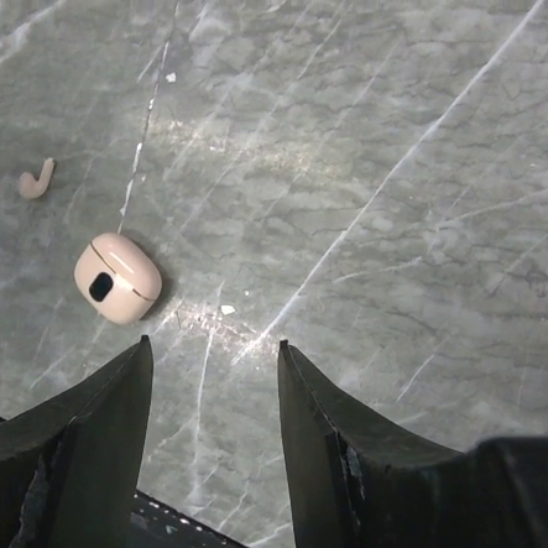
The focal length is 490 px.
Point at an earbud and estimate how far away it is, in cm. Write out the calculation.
Position in the image: (32, 188)
Edges: (19, 192), (53, 172)
Size in pixels = √((53 − 19)² + (192 − 172)²) = 39 px
Real size ≈ 2.6 cm
Depth = focal length × real size / size in pixels = 490 × 2.6 / 39 = 32.7 cm
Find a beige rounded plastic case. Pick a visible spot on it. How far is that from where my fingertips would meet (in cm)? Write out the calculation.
Where the fingertips would meet: pixel (212, 354), depth ≈ 14.9 cm
Beige rounded plastic case: pixel (118, 278), depth ≈ 28.3 cm
Ahead = object depth − fingertip depth = 28.3 − 14.9 = 13.4 cm
Right of the fingertips ≈ -6.0 cm
Down from the fingertips ≈ -2.7 cm
Total distance = √(ahead² + right² + down²) = √(13.4² + (-6.0)² + (-2.7)²) = 14.9 cm
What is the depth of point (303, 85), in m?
0.26
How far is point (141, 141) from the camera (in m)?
0.30
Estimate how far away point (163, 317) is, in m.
0.30
